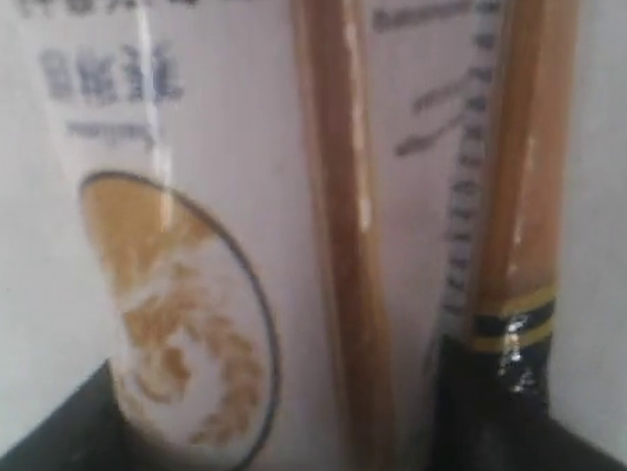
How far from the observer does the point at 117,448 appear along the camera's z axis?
0.095 m

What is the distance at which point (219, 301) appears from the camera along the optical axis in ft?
0.254

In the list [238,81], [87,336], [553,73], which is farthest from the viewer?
[87,336]

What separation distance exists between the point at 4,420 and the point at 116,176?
87mm

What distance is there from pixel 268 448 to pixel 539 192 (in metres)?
0.062

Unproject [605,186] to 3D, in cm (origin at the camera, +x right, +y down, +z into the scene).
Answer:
(5.0, -0.9, 12.1)

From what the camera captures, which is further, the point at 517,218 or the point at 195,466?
the point at 517,218

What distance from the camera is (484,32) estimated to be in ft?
0.338

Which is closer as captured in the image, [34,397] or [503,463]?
[503,463]

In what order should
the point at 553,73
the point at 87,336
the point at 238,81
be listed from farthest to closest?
1. the point at 87,336
2. the point at 553,73
3. the point at 238,81

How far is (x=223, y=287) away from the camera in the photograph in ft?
0.251

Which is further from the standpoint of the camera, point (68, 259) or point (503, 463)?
point (68, 259)

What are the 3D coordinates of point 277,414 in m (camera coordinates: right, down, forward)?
(-0.004, 0.021, 0.083)

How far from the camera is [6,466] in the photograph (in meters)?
0.081

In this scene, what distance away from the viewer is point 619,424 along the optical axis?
0.142 metres

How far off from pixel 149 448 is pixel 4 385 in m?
0.059

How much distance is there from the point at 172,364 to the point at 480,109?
0.061 m

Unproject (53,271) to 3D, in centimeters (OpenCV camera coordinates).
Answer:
(-4.8, 0.7, 12.4)

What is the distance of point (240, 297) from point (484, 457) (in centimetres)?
3.8

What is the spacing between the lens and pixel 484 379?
0.101 metres

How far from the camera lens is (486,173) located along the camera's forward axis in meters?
0.112

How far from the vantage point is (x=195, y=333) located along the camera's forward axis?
7.9 cm

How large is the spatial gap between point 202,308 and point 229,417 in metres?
0.015
